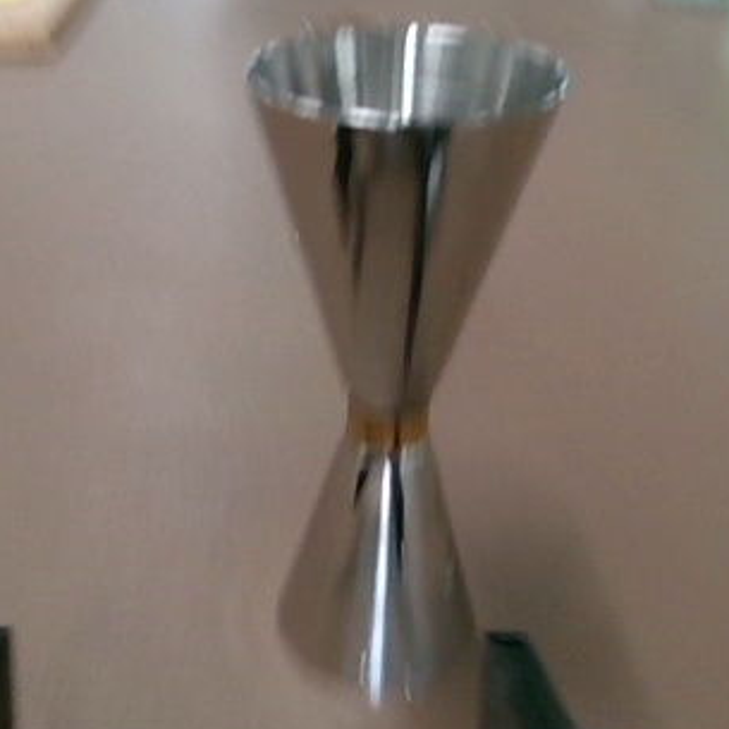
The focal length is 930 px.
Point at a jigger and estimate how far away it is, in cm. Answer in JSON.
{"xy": [407, 130], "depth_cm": 11.6}
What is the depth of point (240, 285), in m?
0.31
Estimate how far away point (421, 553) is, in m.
0.18
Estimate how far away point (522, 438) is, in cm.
24.3
